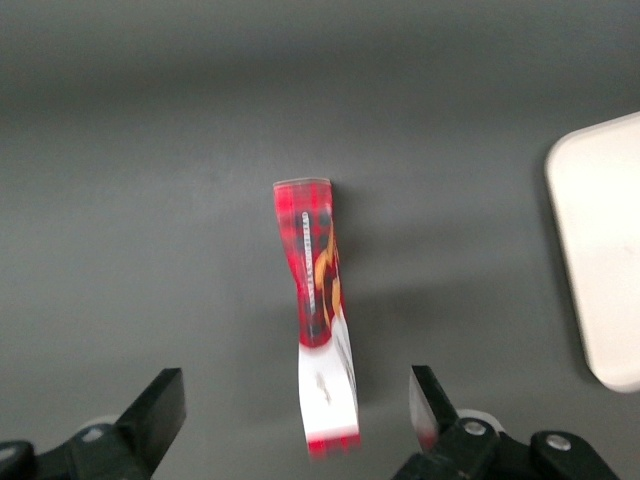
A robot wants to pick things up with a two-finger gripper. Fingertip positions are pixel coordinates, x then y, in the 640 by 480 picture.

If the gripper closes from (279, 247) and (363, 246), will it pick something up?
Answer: No

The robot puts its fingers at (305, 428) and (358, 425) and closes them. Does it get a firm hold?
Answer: No

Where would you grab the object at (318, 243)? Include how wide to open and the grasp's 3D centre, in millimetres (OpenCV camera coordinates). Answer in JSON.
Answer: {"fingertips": [[286, 318], [349, 310]], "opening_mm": 51, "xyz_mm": [-4, 55, 308]}

